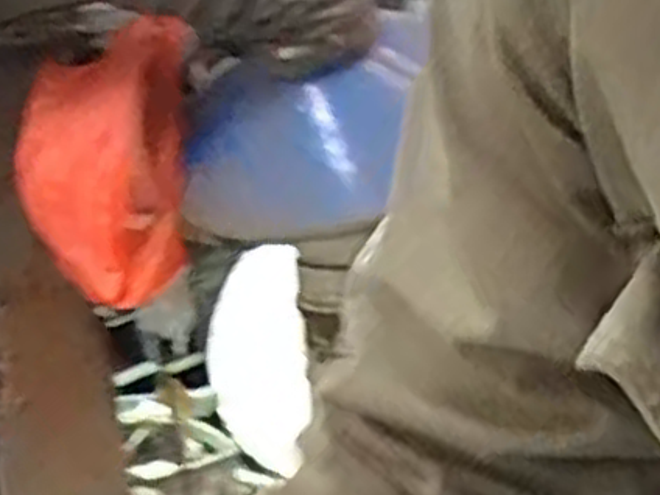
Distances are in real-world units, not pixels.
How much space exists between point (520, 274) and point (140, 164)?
86.3 cm

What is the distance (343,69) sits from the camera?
3.885ft

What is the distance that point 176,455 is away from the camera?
7.195ft

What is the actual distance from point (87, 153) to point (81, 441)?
0.453 m

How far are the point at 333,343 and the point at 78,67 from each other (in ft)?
1.450

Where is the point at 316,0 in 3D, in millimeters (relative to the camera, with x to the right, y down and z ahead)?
(-14, -262, 1137)

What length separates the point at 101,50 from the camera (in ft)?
4.280

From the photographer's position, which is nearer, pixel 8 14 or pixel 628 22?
pixel 628 22

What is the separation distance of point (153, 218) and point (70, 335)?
32.1 centimetres

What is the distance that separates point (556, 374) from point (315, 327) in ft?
2.950

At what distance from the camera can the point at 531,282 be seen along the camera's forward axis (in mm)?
332

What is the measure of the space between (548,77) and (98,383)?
1.180 metres

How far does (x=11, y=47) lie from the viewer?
120.6cm

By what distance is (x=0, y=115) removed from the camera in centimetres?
123.7

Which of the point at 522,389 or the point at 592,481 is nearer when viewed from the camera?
the point at 522,389

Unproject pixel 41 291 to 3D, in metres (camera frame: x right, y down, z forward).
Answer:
(-0.365, 0.057, 1.329)

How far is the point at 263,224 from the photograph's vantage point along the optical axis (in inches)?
46.65

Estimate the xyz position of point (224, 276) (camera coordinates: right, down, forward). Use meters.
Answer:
(-0.247, 0.068, 2.517)

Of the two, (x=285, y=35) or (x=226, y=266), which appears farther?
(x=226, y=266)

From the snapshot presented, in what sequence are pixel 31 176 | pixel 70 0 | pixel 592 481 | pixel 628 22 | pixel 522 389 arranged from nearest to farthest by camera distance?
pixel 628 22 → pixel 522 389 → pixel 592 481 → pixel 31 176 → pixel 70 0

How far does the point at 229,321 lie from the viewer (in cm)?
252.9

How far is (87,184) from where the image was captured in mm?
1123

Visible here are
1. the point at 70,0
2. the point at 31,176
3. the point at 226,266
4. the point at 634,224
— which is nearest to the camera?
the point at 634,224
